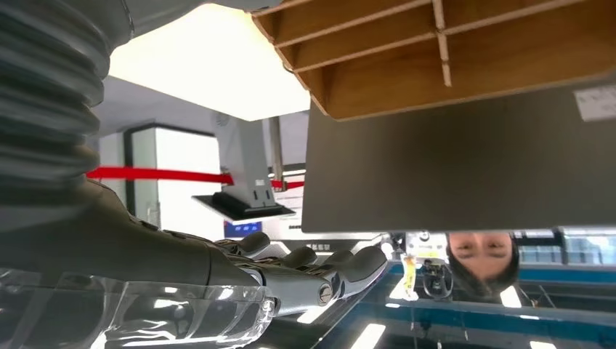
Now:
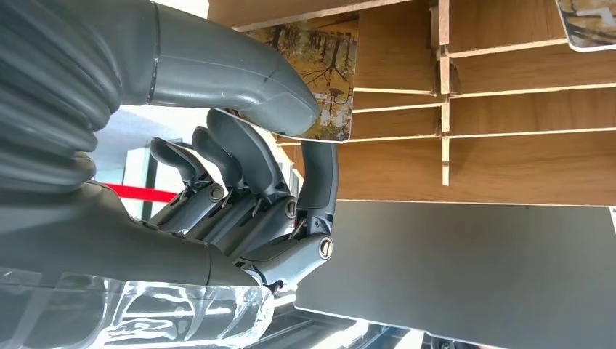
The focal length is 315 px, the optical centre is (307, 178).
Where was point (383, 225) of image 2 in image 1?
[373, 145]
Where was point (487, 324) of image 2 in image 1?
[477, 211]
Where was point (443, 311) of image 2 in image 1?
[437, 208]
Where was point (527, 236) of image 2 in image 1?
[505, 130]
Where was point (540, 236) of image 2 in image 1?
[517, 127]
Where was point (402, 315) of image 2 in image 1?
[401, 219]
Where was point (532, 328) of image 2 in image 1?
[515, 206]
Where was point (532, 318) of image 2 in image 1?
[515, 197]
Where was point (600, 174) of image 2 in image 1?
[564, 44]
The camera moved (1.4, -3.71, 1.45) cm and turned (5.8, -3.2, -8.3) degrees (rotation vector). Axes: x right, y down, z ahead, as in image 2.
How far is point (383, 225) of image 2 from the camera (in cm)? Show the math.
Same point in image 1: (373, 145)
Lens distortion: small
With the camera's turn undone = (373, 145) rotated by (-5.8, 3.2, 8.3) degrees = (393, 188)
Disparity in y = 188 - 225 = -37 px
Pixels from centre = 188 - 178 = 10 px
Depth = (focal length × move down - pixels from centre × move ahead) / disparity = (315 × (-3.71) - 10 × 1.45) / (-37) = (-1168.65 - 14.5) / (-37) = -1183.15 / (-37) = 32.0 cm
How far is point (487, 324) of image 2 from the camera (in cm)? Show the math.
Same point in image 1: (477, 211)
Lens distortion: small
With the camera's turn undone = (477, 211) rotated by (-5.8, 3.2, 8.3) degrees = (495, 272)
Disparity in y = 272 - 324 = -52 px
Pixels from centre = 272 - 178 = 94 px
Depth = (focal length × move down - pixels from centre × move ahead) / disparity = (315 × (-3.71) - 94 × 1.45) / (-52) = (-1168.65 - 136.3) / (-52) = -1304.95 / (-52) = 25.1 cm
